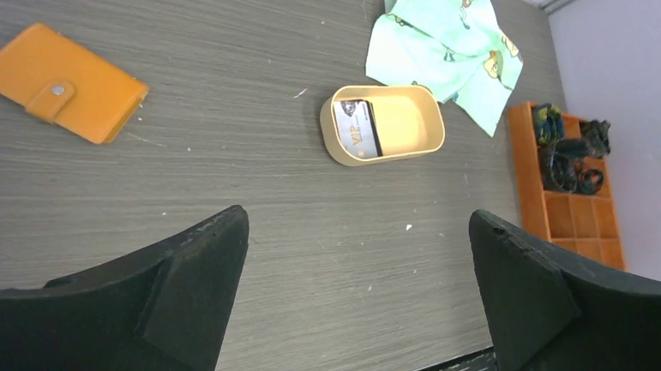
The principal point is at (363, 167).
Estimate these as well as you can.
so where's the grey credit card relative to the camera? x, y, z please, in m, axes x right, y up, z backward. -0.012, 0.074, -0.510
